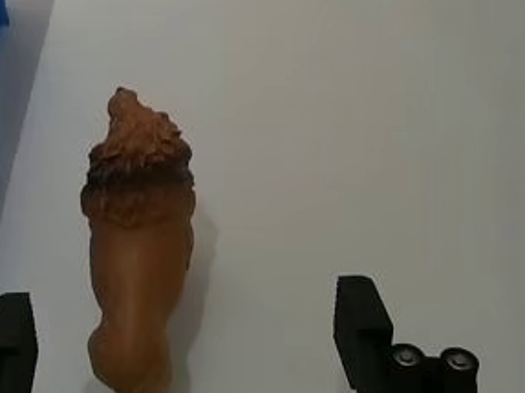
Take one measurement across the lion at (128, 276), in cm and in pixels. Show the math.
Physical size ≈ 2.7 cm
Opposite edges: (90, 276), (185, 276)
Size in pixels = 185 − 90 = 95 px
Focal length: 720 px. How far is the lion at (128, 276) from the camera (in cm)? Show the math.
Distance = focal length × physical size / size in pixels = 720 × 2.7 / 95 = 20.5 cm
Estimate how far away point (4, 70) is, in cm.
29.8
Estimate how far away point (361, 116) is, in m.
0.29
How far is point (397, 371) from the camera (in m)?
0.15
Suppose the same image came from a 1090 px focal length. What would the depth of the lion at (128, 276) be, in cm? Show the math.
Distance = focal length × physical size / size in pixels = 1090 × 2.7 / 95 = 31.0 cm
